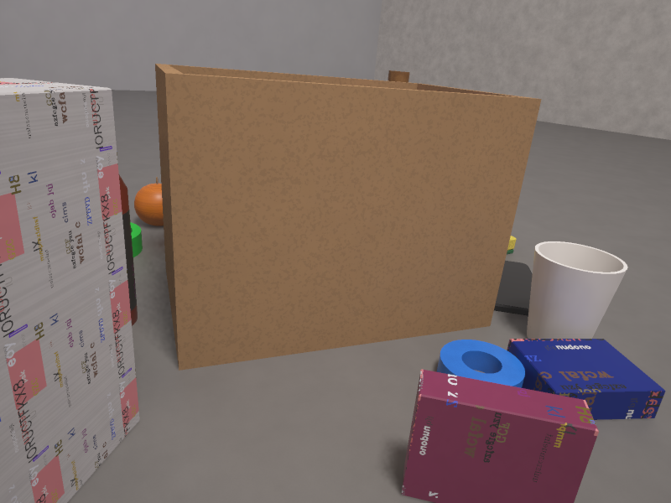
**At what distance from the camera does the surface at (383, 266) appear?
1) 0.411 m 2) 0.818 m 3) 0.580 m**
1) 0.411 m

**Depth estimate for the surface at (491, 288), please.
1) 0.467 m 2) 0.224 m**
1) 0.467 m

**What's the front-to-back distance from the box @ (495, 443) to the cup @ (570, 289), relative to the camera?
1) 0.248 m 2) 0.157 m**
2) 0.157 m

